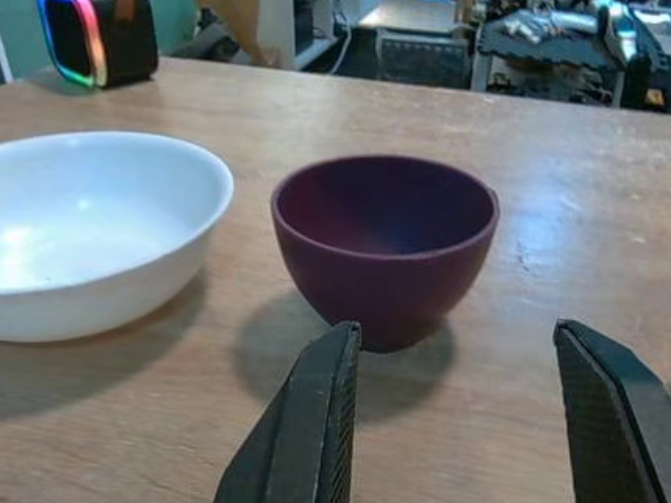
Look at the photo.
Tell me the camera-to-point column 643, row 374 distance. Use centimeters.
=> 8.2 cm
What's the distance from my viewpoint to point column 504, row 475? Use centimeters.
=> 23.3 cm
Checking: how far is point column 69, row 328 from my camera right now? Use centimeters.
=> 27.4 cm
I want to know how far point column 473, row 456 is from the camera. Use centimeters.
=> 24.1 cm
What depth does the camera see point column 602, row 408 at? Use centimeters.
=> 8.1 cm
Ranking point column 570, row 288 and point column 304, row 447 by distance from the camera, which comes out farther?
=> Point column 570, row 288
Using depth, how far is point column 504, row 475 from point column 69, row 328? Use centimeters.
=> 18.7 cm
